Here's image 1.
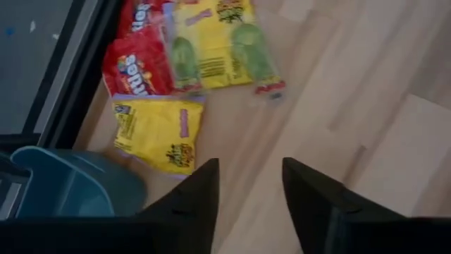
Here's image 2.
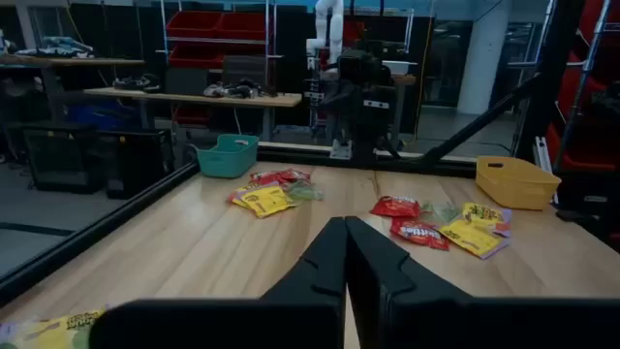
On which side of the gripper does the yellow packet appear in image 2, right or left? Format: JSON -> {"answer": "right"}
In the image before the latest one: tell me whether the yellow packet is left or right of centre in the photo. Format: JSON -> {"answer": "left"}
